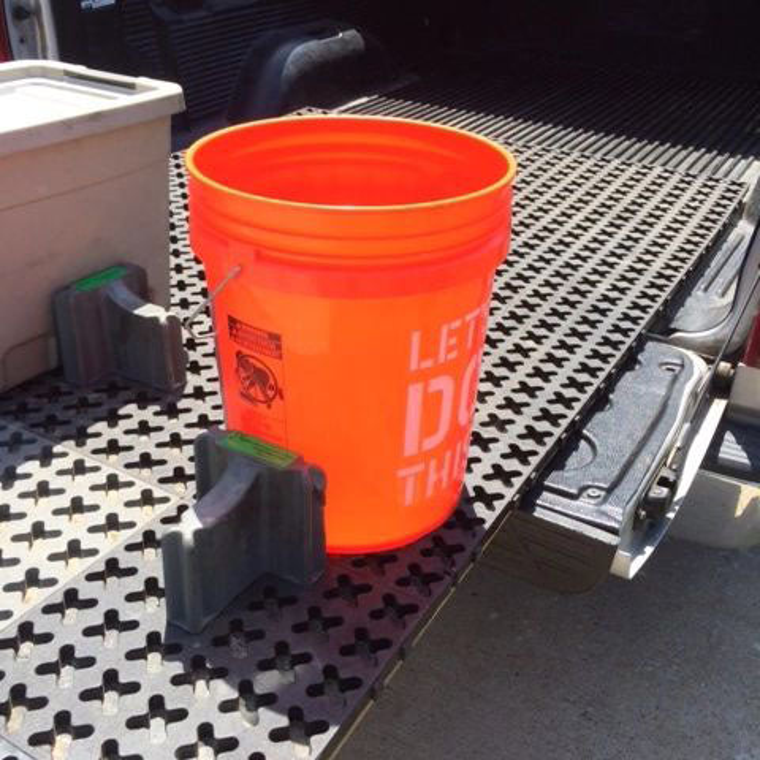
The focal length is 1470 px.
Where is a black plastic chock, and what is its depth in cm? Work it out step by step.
Location: (243, 526)
Edges: (174, 624), (292, 453)
Size in pixels = √((292 - 174)² + (624 - 453)²) = 208 px
Actual size ≈ 18.9 cm
Depth = focal length × actual size / size in pixels = 1470 × 18.9 / 208 = 133.6 cm
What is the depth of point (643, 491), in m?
1.61
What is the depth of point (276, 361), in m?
1.32
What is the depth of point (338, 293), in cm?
125.1
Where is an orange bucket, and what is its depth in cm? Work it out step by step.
Location: (355, 303)
Edges: (326, 116), (393, 547)
Size in pixels = √((393 - 326)² + (547 - 116)²) = 436 px
Actual size ≈ 39.3 cm
Depth = focal length × actual size / size in pixels = 1470 × 39.3 / 436 = 132.5 cm
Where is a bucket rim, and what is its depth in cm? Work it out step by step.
Location: (347, 206)
Edges: (186, 162), (515, 171)
Size in pixels = √((515 - 186)² + (171 - 162)²) = 329 px
Actual size ≈ 29.5 cm
Depth = focal length × actual size / size in pixels = 1470 × 29.5 / 329 = 131.8 cm
